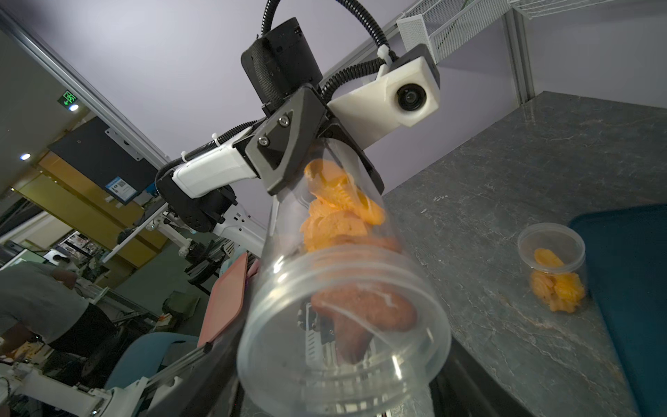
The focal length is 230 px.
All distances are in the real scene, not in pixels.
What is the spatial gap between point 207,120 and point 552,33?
2.944 ft

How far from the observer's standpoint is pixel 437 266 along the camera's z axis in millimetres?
503

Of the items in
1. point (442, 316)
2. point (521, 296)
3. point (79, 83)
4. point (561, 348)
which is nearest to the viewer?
point (442, 316)

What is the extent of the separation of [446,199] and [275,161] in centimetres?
56.8

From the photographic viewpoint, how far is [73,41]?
53.0cm

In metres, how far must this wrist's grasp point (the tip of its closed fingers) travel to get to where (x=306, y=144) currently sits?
0.101

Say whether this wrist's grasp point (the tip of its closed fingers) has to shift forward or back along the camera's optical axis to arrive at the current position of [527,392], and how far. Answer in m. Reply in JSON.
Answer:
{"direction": "forward", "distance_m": 0.211}

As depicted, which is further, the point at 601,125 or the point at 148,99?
the point at 148,99

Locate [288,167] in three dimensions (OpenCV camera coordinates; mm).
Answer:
(-27, -19, 134)

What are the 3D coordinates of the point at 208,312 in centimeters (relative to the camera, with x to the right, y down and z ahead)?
(-49.2, 39.7, 90.5)

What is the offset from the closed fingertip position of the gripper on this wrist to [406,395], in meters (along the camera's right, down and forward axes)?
(0.021, 0.004, -0.024)

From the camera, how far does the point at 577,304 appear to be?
1.091 ft

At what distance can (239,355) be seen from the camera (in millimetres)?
62

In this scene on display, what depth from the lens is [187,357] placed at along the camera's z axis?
785 millimetres

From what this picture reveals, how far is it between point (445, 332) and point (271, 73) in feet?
0.719

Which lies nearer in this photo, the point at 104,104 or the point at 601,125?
the point at 601,125

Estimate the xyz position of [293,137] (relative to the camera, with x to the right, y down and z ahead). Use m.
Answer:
(-0.026, -0.038, 0.148)

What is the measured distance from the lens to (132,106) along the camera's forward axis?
605 mm

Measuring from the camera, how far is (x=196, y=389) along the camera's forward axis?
0.223 ft

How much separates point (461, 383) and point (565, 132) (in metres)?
0.710

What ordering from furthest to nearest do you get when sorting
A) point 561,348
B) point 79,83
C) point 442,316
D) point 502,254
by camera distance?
point 79,83, point 502,254, point 561,348, point 442,316

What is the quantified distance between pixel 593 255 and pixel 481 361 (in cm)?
23.2

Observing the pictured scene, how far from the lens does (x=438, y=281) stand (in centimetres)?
47.9

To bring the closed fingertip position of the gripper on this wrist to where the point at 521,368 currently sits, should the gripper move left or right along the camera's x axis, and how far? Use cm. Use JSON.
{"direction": "right", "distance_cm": 25.8}

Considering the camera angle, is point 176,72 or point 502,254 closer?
point 502,254

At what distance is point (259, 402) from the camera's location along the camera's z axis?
0.067 meters

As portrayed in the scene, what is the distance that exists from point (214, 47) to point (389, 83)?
1.963 ft
